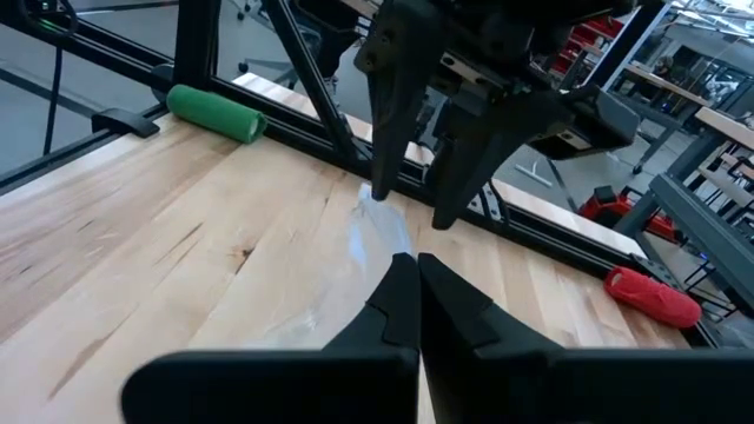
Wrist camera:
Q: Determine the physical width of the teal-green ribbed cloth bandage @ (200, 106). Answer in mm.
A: Maybe 42 millimetres.
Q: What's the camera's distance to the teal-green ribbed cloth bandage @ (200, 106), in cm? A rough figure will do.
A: Maybe 46 centimetres.
